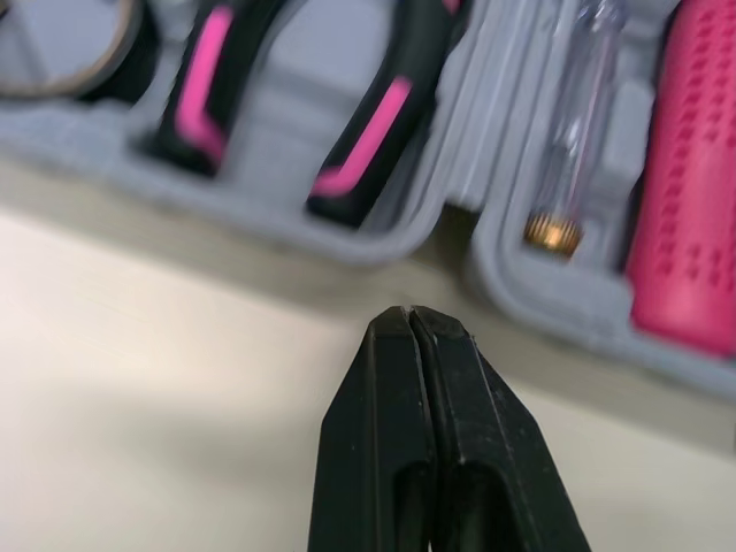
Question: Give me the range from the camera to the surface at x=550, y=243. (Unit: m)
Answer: approximately 0.095 metres

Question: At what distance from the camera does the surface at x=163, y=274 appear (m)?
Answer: approximately 0.104 metres

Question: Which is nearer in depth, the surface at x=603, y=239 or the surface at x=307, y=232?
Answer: the surface at x=307, y=232

